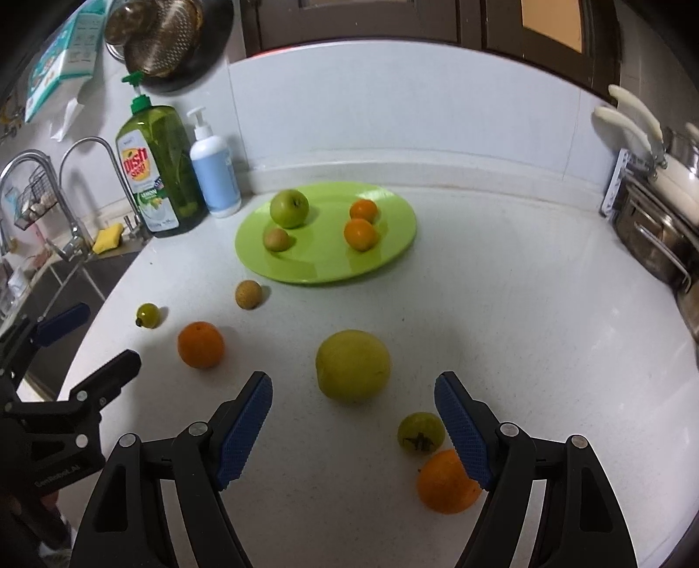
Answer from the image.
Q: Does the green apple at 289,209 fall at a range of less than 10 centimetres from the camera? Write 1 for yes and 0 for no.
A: 0
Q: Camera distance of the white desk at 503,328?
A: 21.8 centimetres
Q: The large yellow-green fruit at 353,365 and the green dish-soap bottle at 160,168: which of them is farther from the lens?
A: the green dish-soap bottle
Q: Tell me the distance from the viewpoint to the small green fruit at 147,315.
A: 22.8 centimetres
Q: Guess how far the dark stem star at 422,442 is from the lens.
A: 14.0 centimetres
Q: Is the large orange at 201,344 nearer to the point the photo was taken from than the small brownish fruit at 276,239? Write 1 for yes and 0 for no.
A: 1
